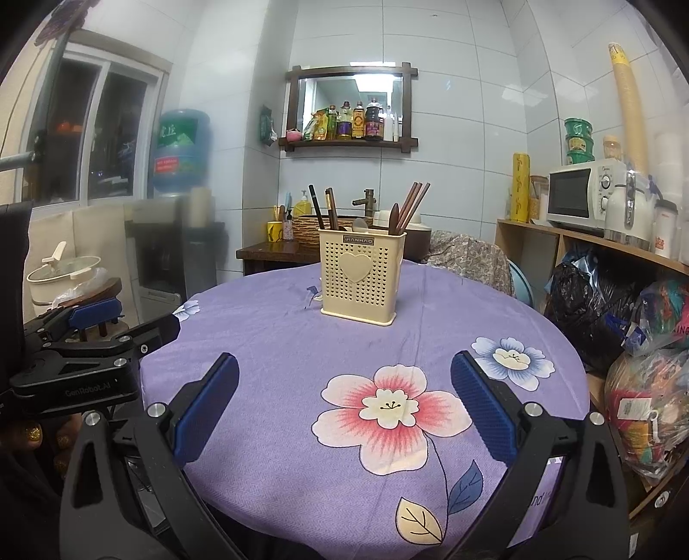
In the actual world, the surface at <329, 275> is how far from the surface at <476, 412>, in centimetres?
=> 39.0
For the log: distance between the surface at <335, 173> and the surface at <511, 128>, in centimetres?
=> 110.7
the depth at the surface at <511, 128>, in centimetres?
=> 114.1
